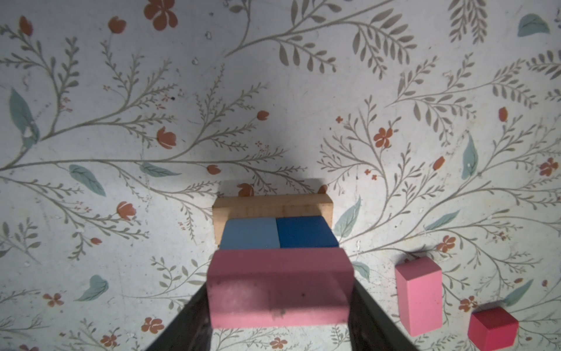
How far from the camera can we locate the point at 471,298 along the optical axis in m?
0.184

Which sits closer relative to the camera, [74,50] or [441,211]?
[74,50]

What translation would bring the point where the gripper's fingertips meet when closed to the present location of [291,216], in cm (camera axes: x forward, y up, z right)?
(2.9, 2.7, 0.7)

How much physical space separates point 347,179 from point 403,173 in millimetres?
41

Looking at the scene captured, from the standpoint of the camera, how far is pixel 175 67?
0.353 ft

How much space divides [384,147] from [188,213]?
0.138 meters

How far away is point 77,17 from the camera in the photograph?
9.7 centimetres

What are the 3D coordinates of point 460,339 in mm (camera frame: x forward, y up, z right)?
(199, -155, 182)

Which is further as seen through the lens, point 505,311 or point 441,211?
point 505,311

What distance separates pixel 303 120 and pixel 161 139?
86 millimetres

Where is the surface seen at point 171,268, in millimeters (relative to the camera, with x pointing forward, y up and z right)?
(143, -63, -79)

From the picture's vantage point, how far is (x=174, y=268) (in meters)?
0.143

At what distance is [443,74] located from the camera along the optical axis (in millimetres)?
123

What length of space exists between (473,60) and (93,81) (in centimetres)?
22.2

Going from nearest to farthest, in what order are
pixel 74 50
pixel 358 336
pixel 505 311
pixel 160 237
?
pixel 358 336 → pixel 74 50 → pixel 160 237 → pixel 505 311

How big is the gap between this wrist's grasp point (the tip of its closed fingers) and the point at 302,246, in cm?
2.2

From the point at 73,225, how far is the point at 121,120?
0.075m

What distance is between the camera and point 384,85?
0.398ft

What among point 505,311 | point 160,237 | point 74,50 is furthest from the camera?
point 505,311

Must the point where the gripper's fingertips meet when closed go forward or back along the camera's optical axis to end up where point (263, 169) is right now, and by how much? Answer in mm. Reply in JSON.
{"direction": "forward", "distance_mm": 35}

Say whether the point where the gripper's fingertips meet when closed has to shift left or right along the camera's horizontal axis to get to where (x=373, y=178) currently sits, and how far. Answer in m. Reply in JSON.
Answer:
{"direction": "right", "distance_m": 0.066}

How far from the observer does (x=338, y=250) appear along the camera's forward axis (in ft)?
0.300

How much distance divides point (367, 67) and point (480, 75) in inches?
2.99

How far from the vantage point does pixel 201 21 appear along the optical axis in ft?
0.338

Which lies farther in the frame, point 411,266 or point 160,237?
point 411,266

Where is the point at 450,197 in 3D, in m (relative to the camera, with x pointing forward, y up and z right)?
(0.149, -0.015, 0.129)

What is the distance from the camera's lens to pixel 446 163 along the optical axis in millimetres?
141
